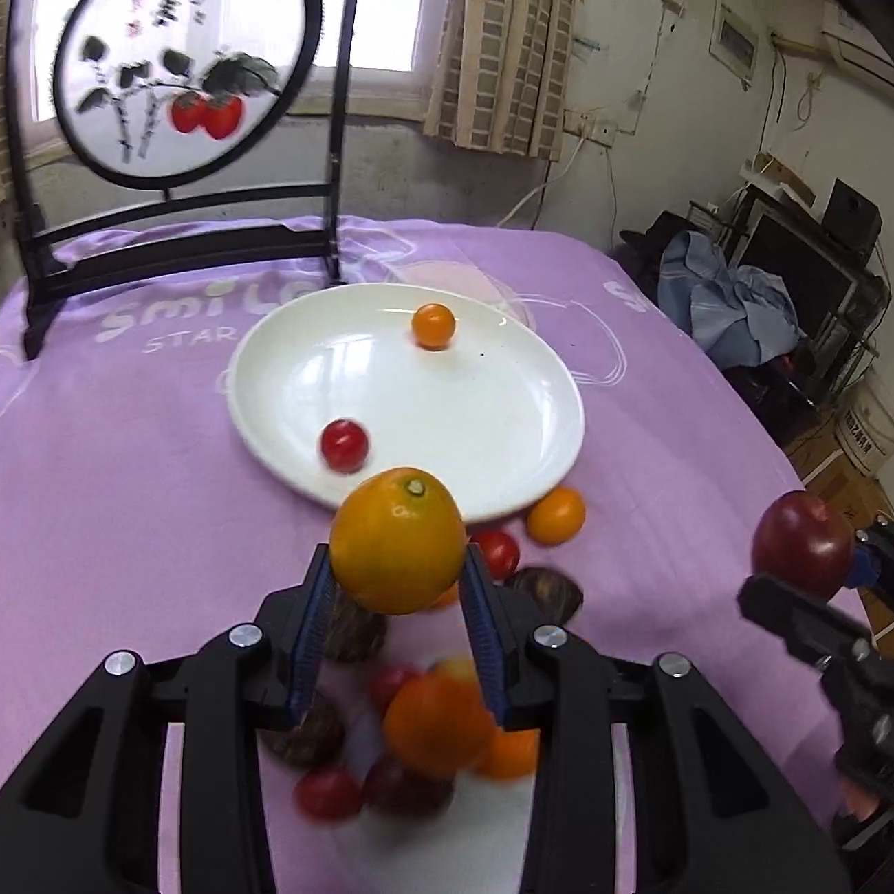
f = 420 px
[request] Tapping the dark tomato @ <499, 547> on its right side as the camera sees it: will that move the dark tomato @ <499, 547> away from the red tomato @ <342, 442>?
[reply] no
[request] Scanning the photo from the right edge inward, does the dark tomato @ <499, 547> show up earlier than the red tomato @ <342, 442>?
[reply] yes
